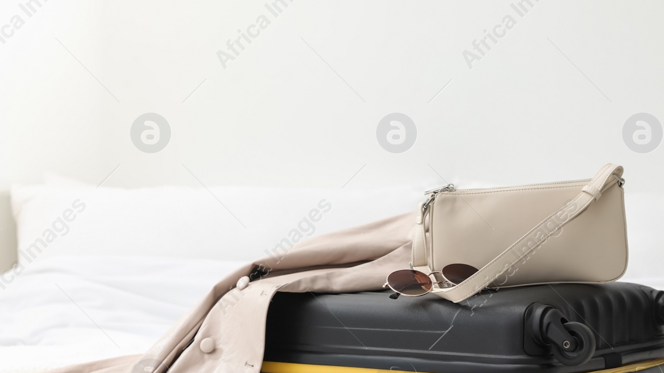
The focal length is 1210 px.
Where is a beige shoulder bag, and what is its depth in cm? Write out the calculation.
Position in the image: (524, 233)
Opposite edges: (412, 244), (624, 225)
Size in the image = √((624 - 412)² + (244 - 225)²) = 213 px
True size ≈ 28.8 cm
Depth = focal length × true size / size in the image = 1210 × 28.8 / 213 = 163.6 cm
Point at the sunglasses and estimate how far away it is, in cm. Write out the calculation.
Position in the image: (426, 279)
Opposite edges: (383, 287), (478, 271)
Size in the image = √((478 - 383)² + (287 - 271)²) = 96 px
True size ≈ 12.8 cm
Depth = focal length × true size / size in the image = 1210 × 12.8 / 96 = 161.3 cm
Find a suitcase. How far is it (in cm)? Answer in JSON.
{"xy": [476, 368], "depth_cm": 154.0}
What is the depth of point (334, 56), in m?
3.07
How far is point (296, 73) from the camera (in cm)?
310.5
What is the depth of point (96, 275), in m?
2.43
